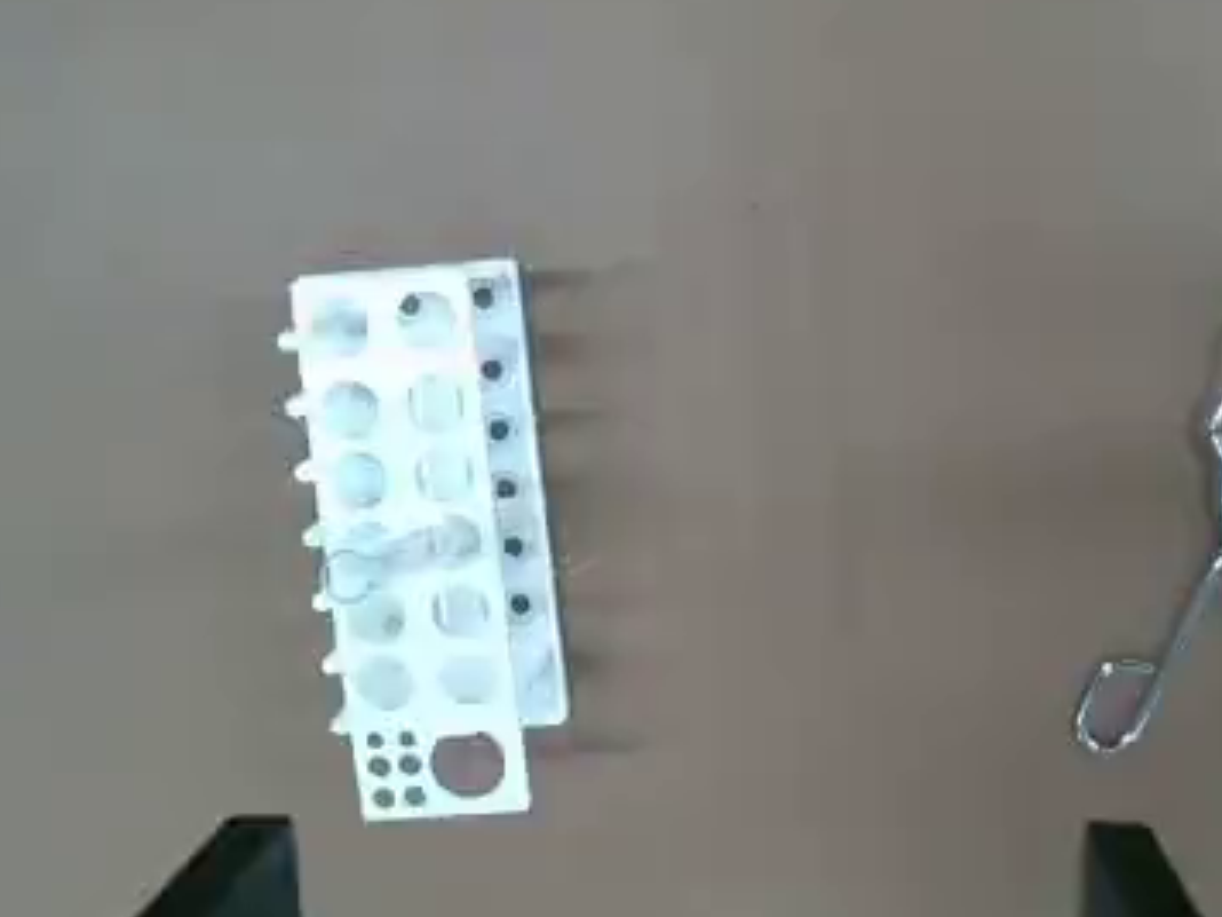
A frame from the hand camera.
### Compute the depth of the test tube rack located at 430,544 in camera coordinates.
~0.529 meters.

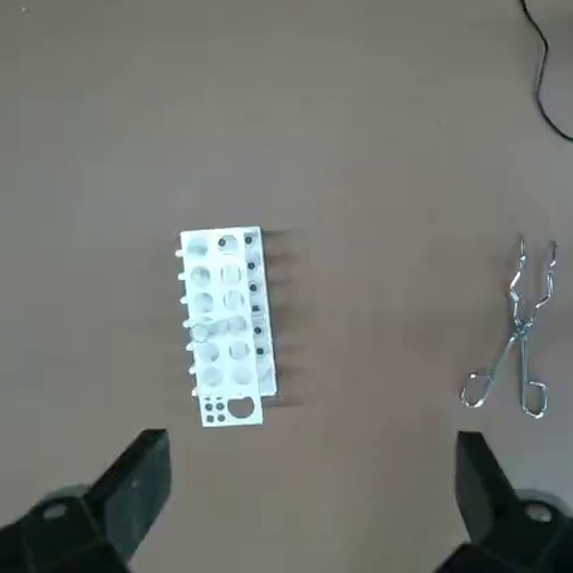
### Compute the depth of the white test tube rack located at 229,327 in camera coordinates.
~0.538 meters.

